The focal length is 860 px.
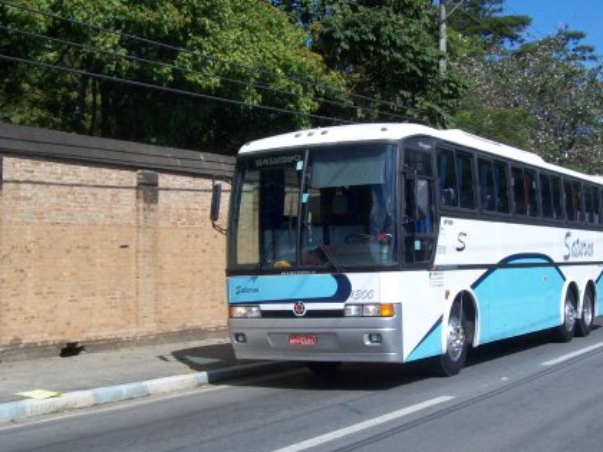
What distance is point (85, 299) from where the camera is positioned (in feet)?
47.9

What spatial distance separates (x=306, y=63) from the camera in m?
19.6

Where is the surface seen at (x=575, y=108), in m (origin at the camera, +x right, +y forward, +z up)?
(12.41, 38.46, 5.35)

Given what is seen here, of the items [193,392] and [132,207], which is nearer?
[193,392]

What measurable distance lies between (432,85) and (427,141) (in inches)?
500

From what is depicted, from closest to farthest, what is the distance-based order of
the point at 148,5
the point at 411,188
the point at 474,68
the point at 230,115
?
the point at 411,188 < the point at 148,5 < the point at 230,115 < the point at 474,68

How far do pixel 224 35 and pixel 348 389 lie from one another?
881 centimetres

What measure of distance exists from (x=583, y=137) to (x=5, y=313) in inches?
1254

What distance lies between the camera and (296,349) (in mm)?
11303

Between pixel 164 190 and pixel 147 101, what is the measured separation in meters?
4.56

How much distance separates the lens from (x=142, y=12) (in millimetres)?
16909

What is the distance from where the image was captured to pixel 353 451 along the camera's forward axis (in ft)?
25.7

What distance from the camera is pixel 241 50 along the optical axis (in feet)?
58.9

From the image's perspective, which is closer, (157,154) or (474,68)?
(157,154)

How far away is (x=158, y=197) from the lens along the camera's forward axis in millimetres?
16200

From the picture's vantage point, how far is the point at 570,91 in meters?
38.5

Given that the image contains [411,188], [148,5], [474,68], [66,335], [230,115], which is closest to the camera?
[411,188]

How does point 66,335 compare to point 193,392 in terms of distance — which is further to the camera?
point 66,335

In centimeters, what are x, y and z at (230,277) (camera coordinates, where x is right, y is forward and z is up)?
(-98, 1194, -72)

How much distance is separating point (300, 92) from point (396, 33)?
17.0 ft

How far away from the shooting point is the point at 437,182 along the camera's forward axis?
1189 cm

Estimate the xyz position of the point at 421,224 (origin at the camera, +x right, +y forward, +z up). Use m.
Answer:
(1.60, 11.36, 0.02)

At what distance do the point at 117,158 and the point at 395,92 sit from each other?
35.2 feet
